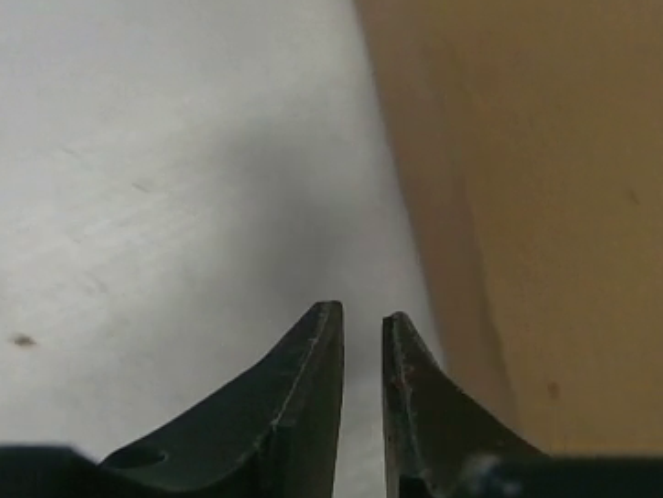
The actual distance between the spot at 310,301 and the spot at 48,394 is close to 0.07m.
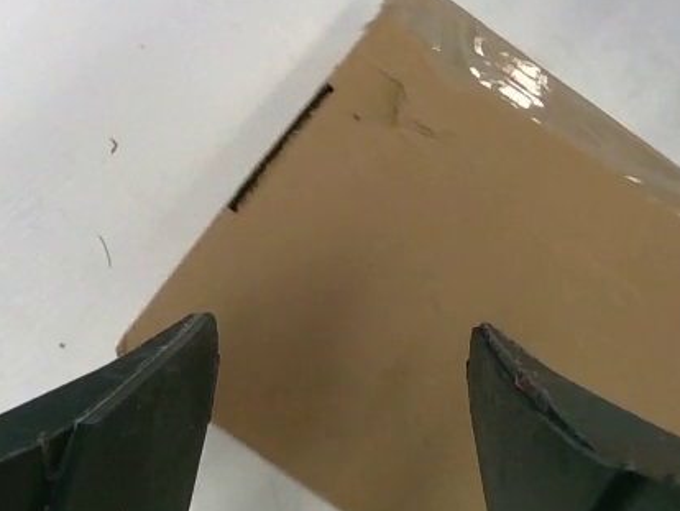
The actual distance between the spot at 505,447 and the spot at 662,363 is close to 0.17m.
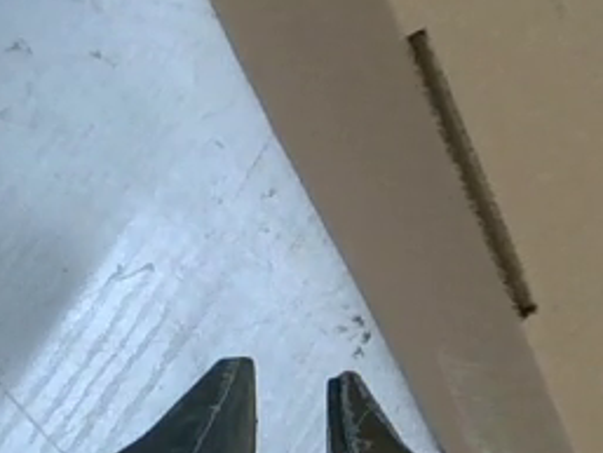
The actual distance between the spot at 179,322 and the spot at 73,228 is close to 0.03m.
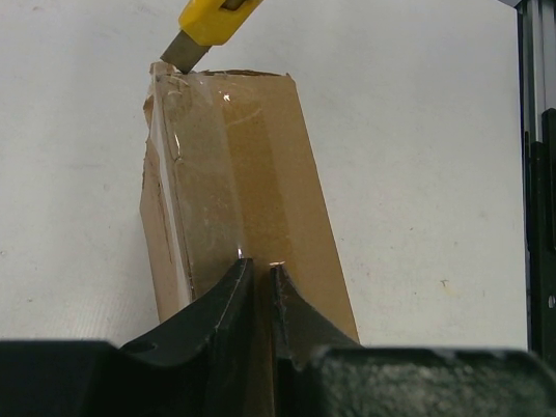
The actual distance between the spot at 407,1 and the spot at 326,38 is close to 0.14m.
